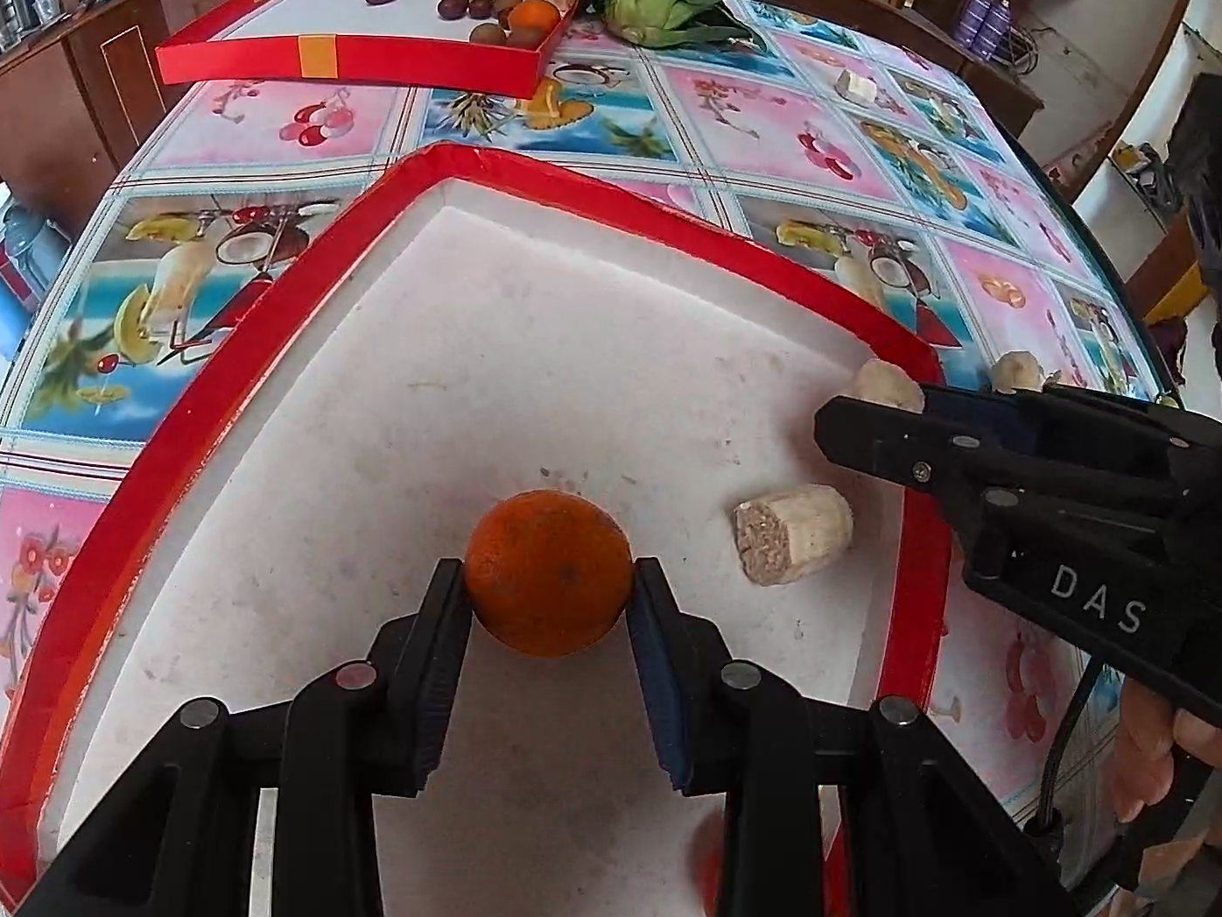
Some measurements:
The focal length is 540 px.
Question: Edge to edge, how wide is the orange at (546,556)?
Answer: About 34 mm.

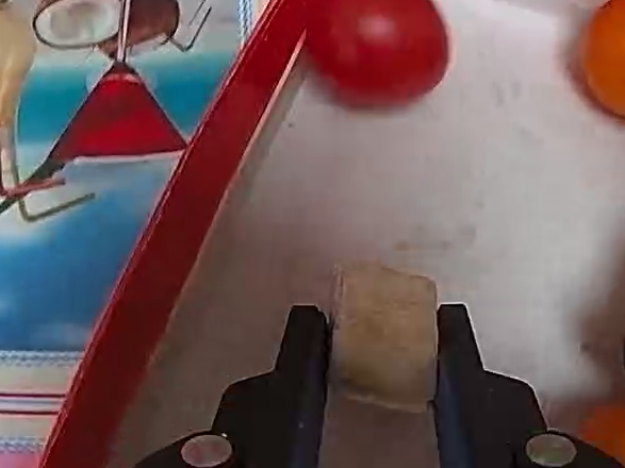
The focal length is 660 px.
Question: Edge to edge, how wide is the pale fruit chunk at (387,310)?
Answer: About 18 mm.

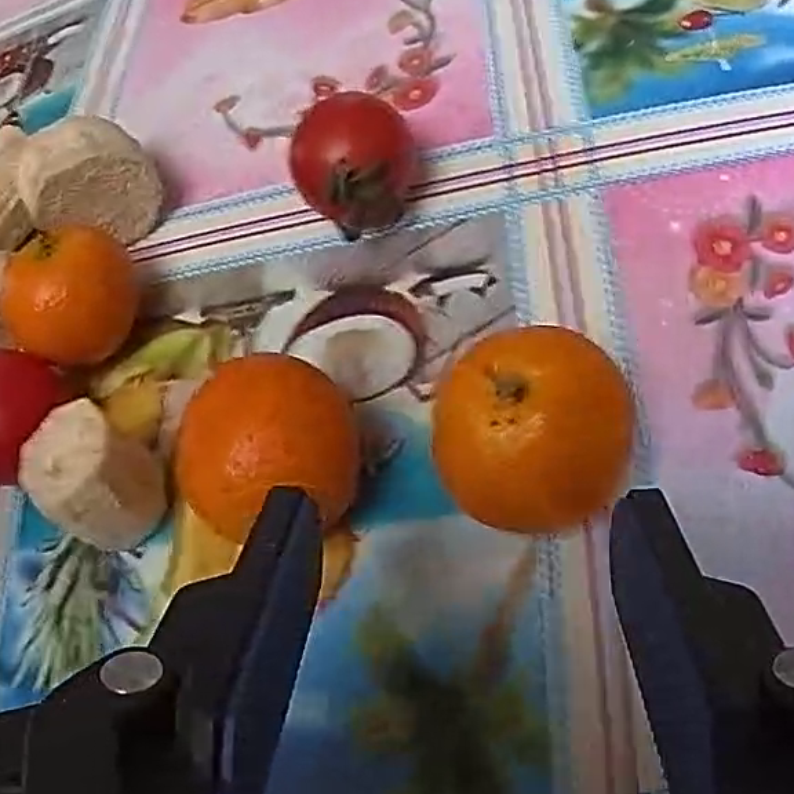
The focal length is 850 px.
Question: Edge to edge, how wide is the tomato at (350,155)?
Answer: About 29 mm.

